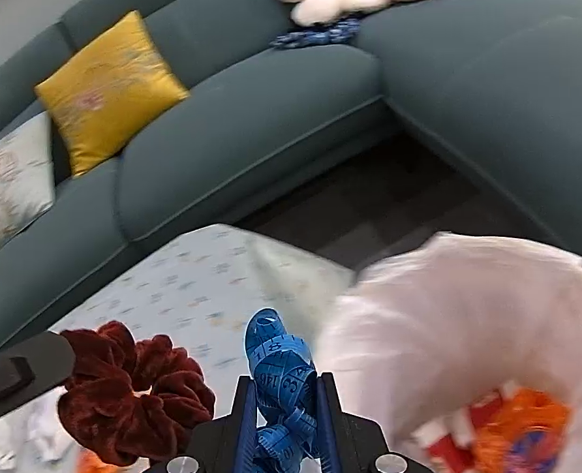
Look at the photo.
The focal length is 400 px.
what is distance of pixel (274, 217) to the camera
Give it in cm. 120.1 cm.
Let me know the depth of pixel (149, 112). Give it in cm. 109.8 cm.
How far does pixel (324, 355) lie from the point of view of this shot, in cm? 28.9 cm.
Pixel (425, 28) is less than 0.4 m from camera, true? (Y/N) N.
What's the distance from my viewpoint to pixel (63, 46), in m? 1.176 m.
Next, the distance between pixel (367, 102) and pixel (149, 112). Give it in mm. 622 mm.
